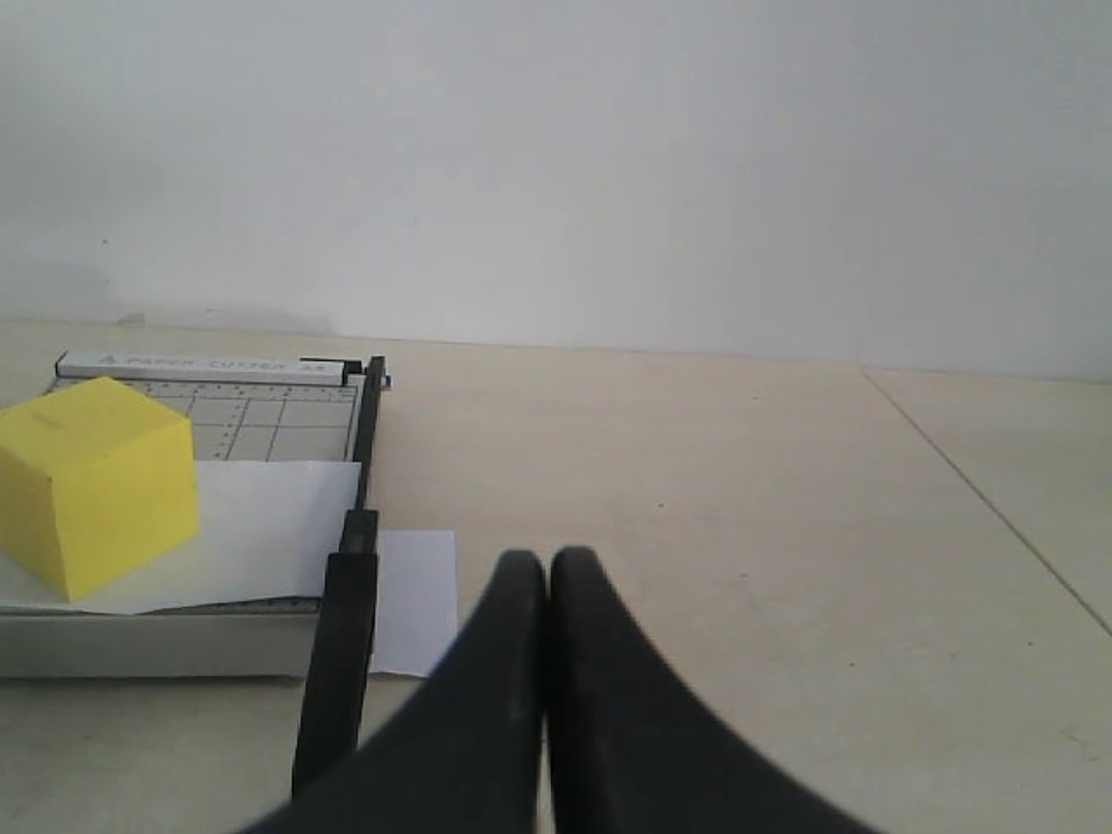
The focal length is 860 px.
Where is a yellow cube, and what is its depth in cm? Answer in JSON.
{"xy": [98, 483], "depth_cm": 34.2}
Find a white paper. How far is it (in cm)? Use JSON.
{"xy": [263, 530], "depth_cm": 39.9}
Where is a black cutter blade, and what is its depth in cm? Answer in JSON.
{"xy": [343, 626], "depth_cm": 31.6}
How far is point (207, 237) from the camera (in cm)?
64.0
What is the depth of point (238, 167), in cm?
61.6
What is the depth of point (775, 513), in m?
0.52
